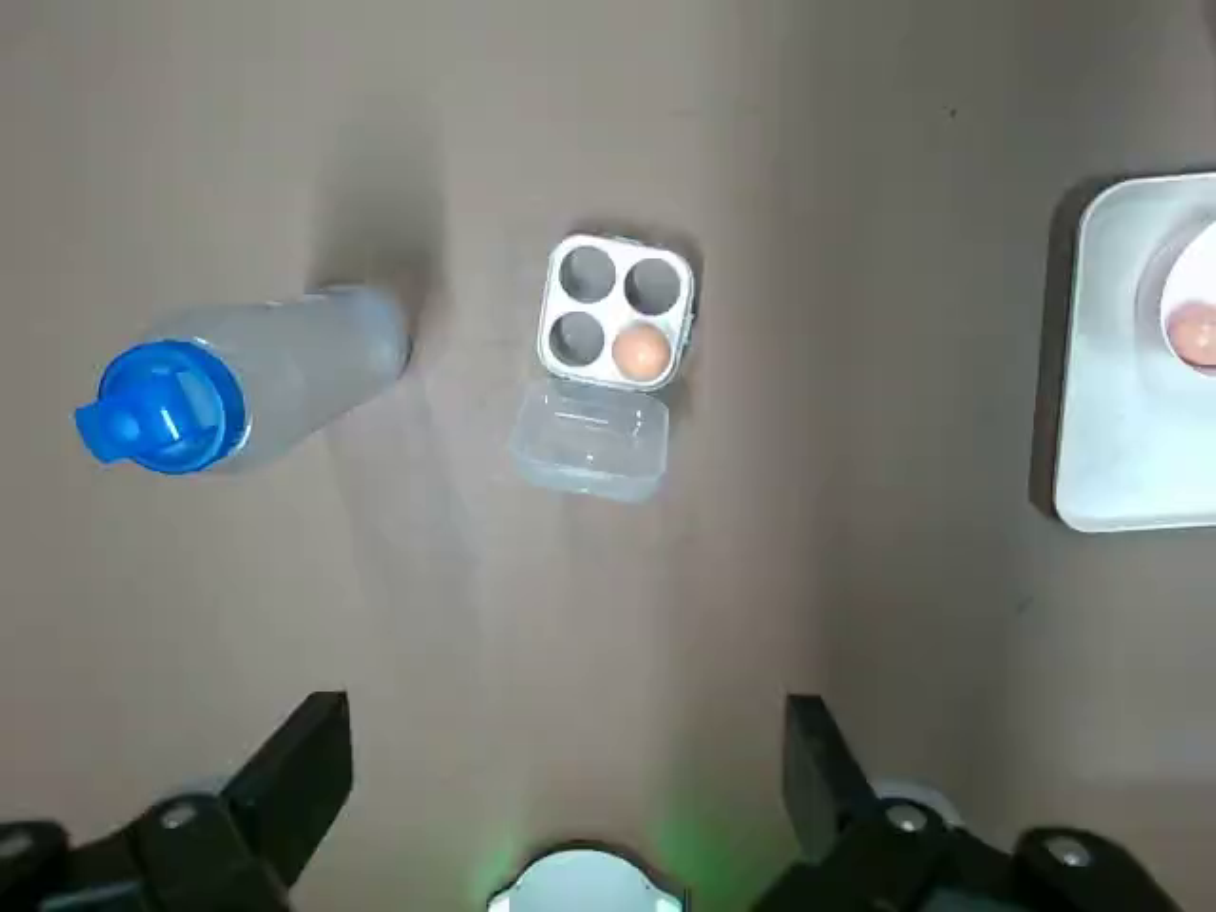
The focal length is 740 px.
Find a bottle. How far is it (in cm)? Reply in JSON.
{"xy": [221, 388], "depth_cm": 34.6}
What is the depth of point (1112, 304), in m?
0.545
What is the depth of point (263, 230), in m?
0.553
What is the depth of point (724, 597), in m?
0.629
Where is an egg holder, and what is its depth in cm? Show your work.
Pixel: (610, 285)
Edges: (542, 299), (690, 325)
Apparent size = √((690 − 542)² + (325 − 299)²) = 150 px
Real size ≈ 10.9 cm
Depth = focal length × real size ÷ apparent size = 740 × 10.9 ÷ 150 = 53.8 cm
